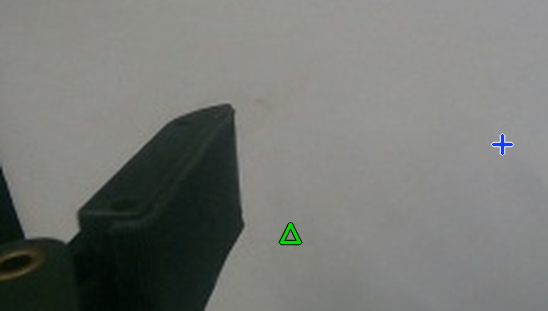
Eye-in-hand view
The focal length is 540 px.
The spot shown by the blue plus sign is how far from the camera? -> It's roughly 6.6 in from the lens.
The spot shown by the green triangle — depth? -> 6.4 in from the camera.
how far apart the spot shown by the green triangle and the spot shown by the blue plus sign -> Somewhere around 2.9 in.
